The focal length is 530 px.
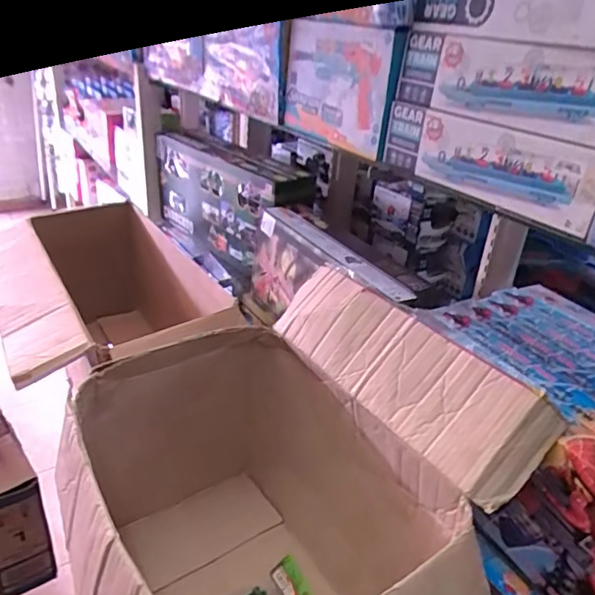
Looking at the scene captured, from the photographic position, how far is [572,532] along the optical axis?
21.94 inches

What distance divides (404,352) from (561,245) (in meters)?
0.519

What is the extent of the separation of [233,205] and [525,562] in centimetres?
83.9

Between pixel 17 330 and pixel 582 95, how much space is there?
90.0cm

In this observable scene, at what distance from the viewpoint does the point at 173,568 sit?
80.0 cm

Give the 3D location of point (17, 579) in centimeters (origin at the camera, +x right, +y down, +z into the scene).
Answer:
(-57.9, 58.3, 109.4)

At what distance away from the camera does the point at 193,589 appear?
0.783 meters

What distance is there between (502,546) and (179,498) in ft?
1.719

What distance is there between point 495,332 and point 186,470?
1.796ft

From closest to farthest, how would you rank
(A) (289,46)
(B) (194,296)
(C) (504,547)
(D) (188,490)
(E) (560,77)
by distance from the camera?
(E) (560,77)
(C) (504,547)
(A) (289,46)
(D) (188,490)
(B) (194,296)

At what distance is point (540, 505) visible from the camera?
0.593 meters

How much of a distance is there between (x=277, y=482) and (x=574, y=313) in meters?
0.549

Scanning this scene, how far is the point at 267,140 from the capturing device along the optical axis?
143.7cm

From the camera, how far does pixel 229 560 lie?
82.1 centimetres

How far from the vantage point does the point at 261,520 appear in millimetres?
876

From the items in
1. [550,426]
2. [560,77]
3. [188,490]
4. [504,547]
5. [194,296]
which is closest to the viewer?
[560,77]

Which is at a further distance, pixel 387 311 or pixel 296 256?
pixel 296 256

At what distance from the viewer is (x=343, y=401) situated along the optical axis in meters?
0.710

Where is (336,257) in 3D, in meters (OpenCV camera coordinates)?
(0.065, -0.066, 0.875)

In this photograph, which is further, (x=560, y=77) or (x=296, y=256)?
(x=296, y=256)

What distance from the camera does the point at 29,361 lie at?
32.56 inches

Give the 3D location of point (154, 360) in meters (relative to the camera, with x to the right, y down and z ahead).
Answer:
(-0.202, 0.088, 0.746)

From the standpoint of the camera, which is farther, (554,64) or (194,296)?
(194,296)
